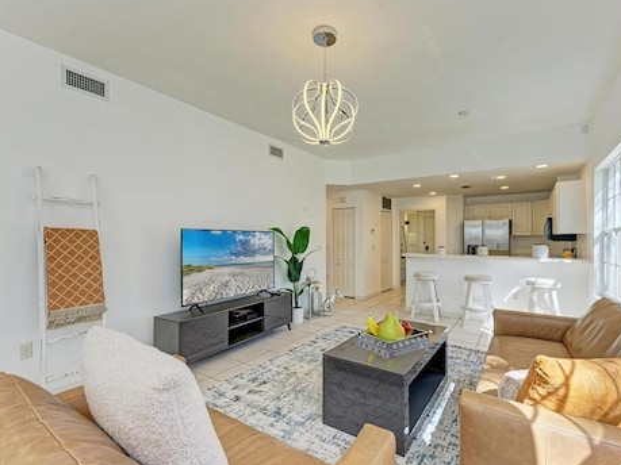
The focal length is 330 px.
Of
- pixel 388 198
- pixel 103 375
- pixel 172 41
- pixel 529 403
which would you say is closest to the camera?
pixel 103 375

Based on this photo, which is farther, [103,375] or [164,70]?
[164,70]

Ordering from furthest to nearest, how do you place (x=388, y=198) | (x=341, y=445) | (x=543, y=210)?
(x=388, y=198) > (x=543, y=210) > (x=341, y=445)

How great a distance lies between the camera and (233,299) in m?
3.99

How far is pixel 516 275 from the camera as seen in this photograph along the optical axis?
4.42 meters

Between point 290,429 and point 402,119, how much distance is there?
3.44m

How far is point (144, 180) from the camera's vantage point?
3.36 metres

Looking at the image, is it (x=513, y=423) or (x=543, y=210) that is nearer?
(x=513, y=423)

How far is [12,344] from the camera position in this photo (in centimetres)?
259

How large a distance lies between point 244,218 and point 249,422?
8.62ft

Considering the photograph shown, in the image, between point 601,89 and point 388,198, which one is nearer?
point 601,89

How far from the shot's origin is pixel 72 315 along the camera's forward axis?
268cm

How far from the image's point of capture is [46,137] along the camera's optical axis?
9.07ft

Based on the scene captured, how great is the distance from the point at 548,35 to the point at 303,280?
4.17m

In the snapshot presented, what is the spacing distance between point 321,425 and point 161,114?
10.6ft

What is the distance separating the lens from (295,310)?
15.5 feet

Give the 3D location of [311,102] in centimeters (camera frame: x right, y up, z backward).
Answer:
(3, 130, -330)

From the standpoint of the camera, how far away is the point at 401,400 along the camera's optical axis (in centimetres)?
181

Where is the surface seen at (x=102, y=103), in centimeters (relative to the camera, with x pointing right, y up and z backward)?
(-182, 114, -308)

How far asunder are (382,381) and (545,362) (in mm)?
925

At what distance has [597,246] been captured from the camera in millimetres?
3472

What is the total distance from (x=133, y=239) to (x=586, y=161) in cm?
529

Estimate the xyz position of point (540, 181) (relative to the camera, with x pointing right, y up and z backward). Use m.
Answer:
(3.96, 0.87, -5.33)
